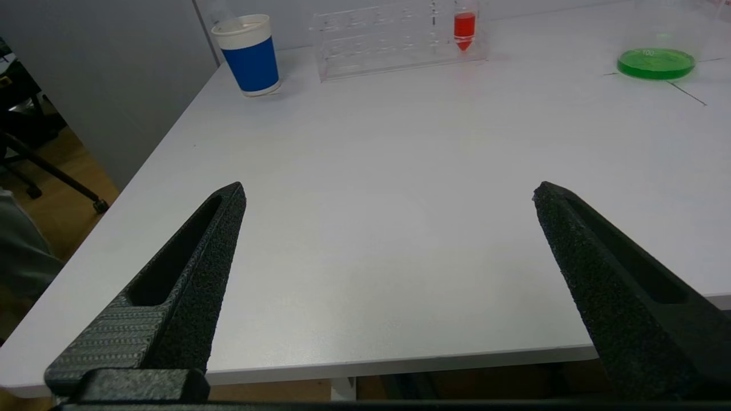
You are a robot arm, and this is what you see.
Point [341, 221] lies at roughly 0.309 meters from the camera.
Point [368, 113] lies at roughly 0.443 meters from the camera.
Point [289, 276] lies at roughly 0.273 meters from the camera.
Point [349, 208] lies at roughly 0.320 meters from the camera.
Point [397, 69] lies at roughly 0.533 meters from the camera.
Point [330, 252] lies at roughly 0.285 meters from the camera.
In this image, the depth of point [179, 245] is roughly 0.090 meters.
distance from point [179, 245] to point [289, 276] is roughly 0.189 meters
